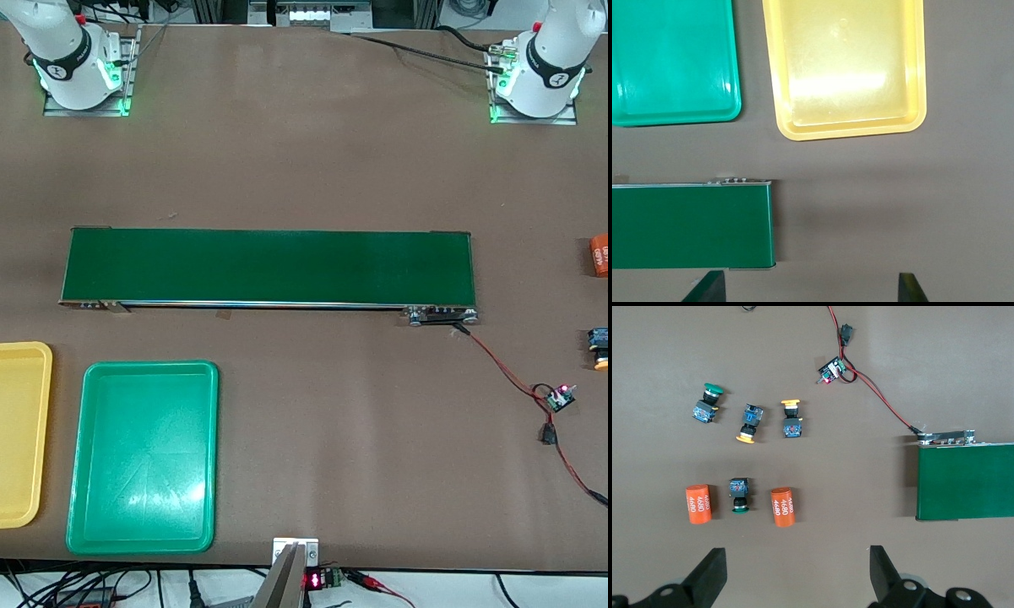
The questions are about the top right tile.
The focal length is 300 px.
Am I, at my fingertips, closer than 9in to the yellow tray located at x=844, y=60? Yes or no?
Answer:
no
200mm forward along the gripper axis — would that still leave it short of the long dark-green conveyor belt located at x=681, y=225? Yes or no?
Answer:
yes
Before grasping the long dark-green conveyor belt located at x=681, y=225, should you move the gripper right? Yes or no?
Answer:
no
